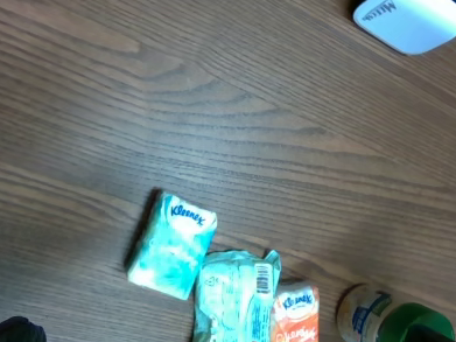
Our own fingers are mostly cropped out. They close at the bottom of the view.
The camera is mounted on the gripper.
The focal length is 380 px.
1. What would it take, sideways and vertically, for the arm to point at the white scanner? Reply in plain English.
The offset is 175 millimetres to the right and 71 millimetres up.
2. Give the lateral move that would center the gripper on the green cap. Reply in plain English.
Just about 160 millimetres to the right.
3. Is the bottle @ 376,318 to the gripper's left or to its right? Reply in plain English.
I'm going with right.
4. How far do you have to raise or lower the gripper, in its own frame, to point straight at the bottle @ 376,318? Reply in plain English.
In the end effector's frame, the vertical correction needed to align with the bottle @ 376,318 is 162 millimetres down.
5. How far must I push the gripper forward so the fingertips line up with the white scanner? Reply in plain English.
Close to 299 millimetres.
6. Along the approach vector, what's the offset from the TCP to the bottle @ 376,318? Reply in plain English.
183 millimetres along the approach axis.
